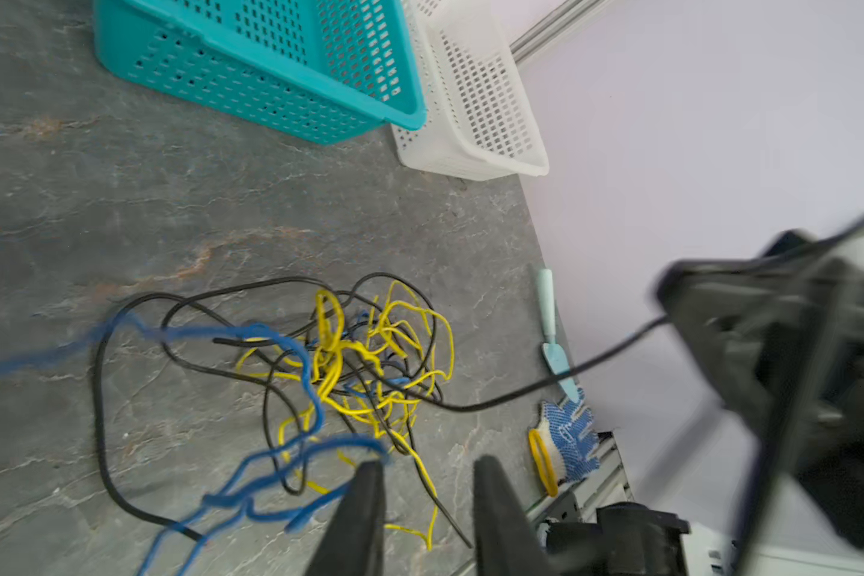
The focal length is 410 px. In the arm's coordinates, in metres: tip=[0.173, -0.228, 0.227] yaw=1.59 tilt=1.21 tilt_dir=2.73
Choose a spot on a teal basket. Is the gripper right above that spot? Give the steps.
Teal basket: at (247, 5)
Going straight down, the gripper lands at: (117, 512)
Offset right in the picture ~ -0.026 m, ignoring height (the point only appears right of the landing spot because of the viewpoint)
Offset up in the picture ~ 0.399 m
Picture right, in the arm's axes = (cos(yaw), sin(yaw)) = (cos(1.59), sin(1.59)) = (-0.019, 1.000)
Picture up, in the arm's axes = (-sin(yaw), cos(yaw)) = (-1.000, -0.019)
Move = offset right * picture right + offset up * picture up = -0.026 * (-0.019, 1.000) + 0.399 * (-1.000, -0.019) = (-0.399, -0.034) m
Target = tip + move = (0.173, -0.228) + (-0.399, -0.034) = (-0.226, -0.262) m
Distance to move = sqrt((-0.399)**2 + (-0.034)**2) = 0.400 m
Lined up (within 0.02 m)? 0.400 >= 0.02, so no
